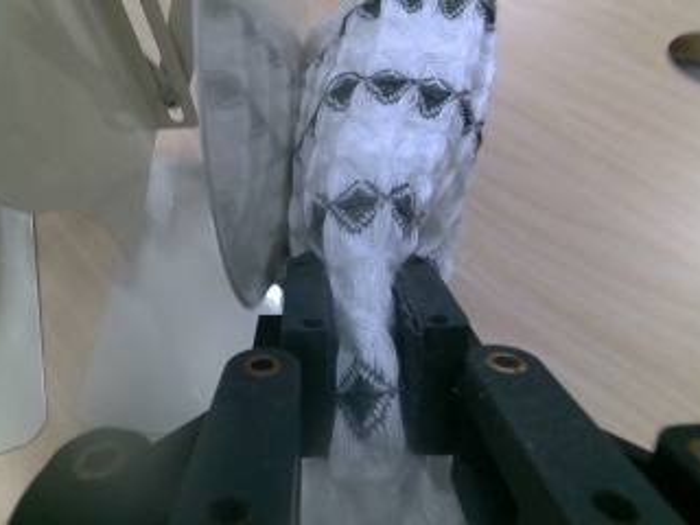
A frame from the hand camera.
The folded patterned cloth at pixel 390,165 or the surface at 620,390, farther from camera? the surface at 620,390
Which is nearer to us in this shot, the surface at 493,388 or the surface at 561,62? the surface at 493,388
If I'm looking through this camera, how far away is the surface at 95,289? 0.207m
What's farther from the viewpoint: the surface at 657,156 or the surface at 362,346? the surface at 657,156
